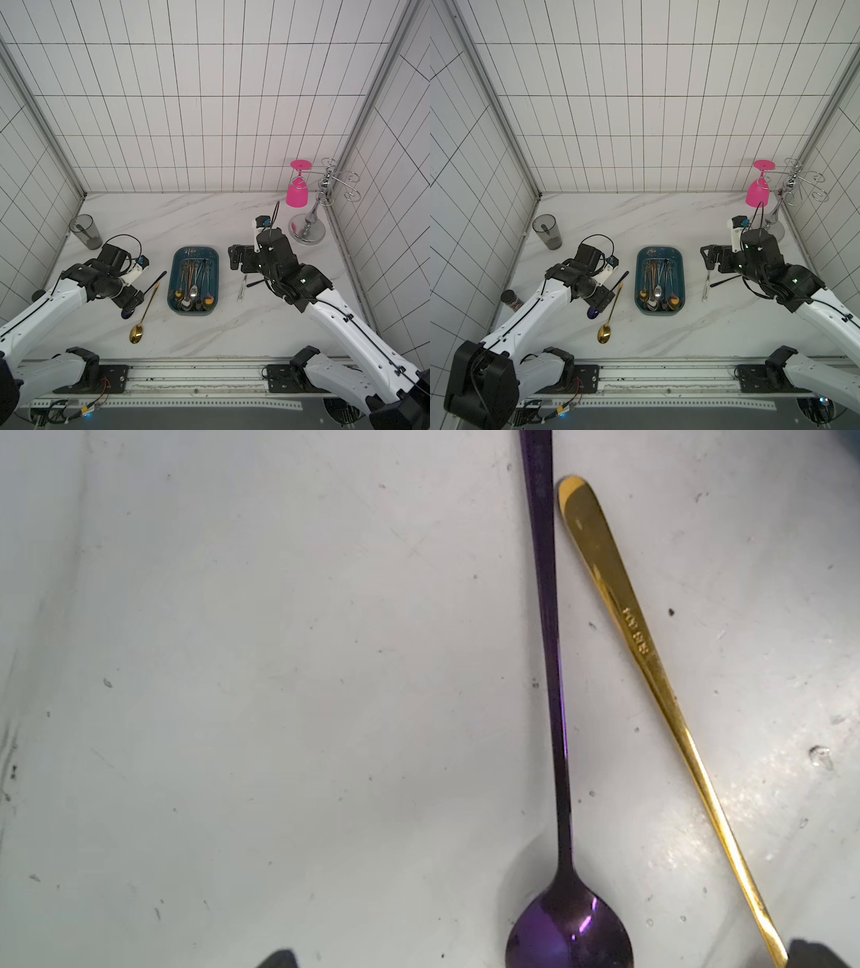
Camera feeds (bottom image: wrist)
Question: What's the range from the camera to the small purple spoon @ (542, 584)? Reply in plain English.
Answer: The estimated depth of the small purple spoon @ (542, 584) from the camera is 14.8 centimetres.

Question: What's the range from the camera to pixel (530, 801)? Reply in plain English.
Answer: The estimated depth of pixel (530, 801) from the camera is 16.4 centimetres.

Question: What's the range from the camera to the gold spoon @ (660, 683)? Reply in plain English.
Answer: The estimated depth of the gold spoon @ (660, 683) from the camera is 14.4 centimetres.

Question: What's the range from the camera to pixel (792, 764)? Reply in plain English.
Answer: The estimated depth of pixel (792, 764) from the camera is 14.2 centimetres.

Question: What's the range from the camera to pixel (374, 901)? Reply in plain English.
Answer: The estimated depth of pixel (374, 901) from the camera is 18.3 centimetres.

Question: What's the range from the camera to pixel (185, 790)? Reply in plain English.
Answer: The estimated depth of pixel (185, 790) from the camera is 19.2 centimetres.

